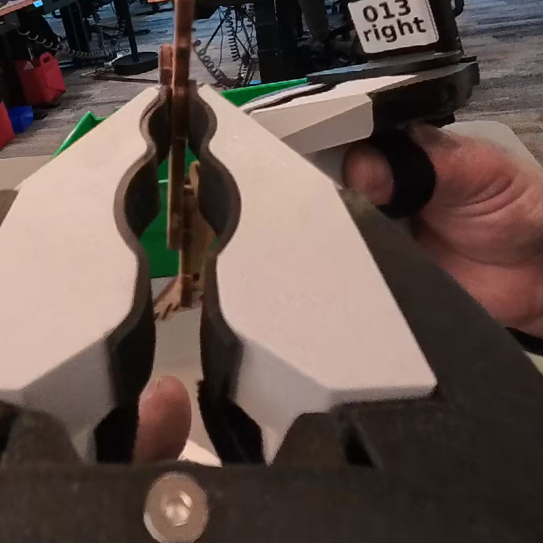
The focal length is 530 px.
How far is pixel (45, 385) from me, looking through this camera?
approximately 6.5 cm

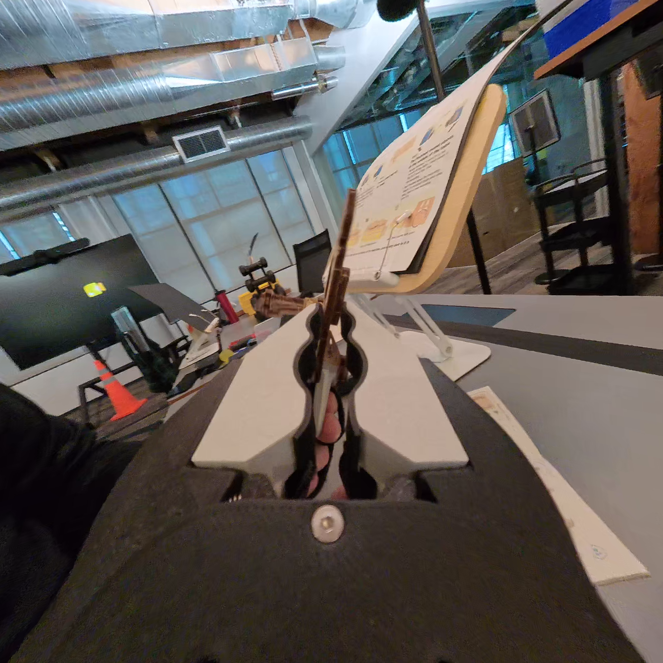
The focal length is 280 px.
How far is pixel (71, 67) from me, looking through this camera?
approximately 271.4 cm

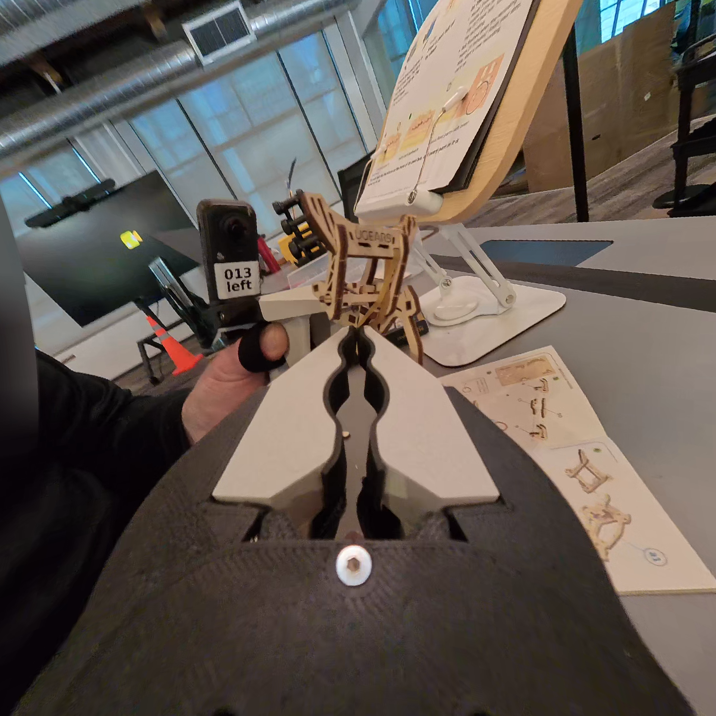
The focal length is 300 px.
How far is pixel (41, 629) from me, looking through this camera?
approximately 23.5 cm

